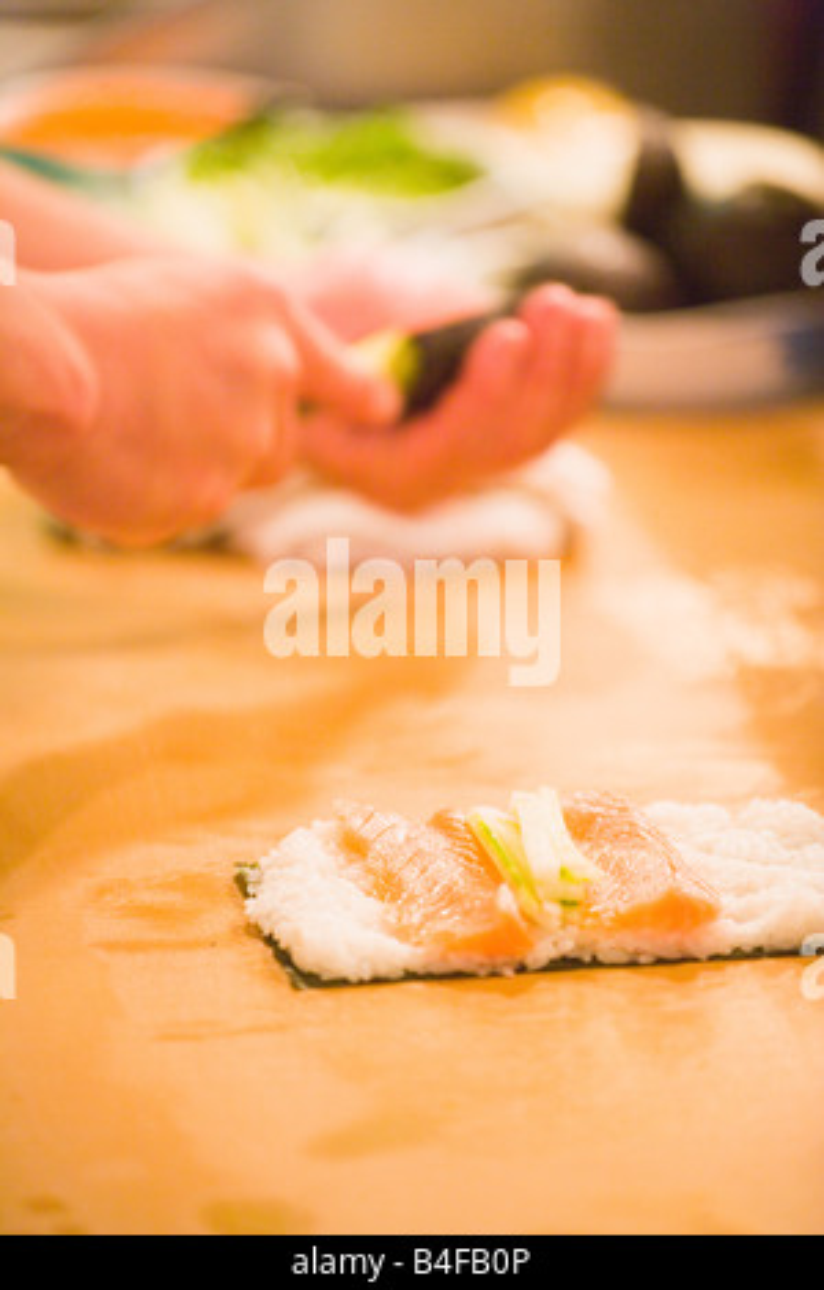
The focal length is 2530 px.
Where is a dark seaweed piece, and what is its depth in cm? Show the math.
Position in the image: (460, 975)
Edge pixels: (262, 937), (795, 953)
Size in the image = sqrt((795 - 262)^2 + (953 - 937)^2) = 533 px
Physical size ≈ 17.0 cm
Depth = focal length * physical size / size in the image = 2530 * 17.0 / 533 = 80.7 cm
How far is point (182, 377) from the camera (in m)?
0.986
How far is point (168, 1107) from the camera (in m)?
0.758
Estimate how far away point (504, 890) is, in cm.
81.4
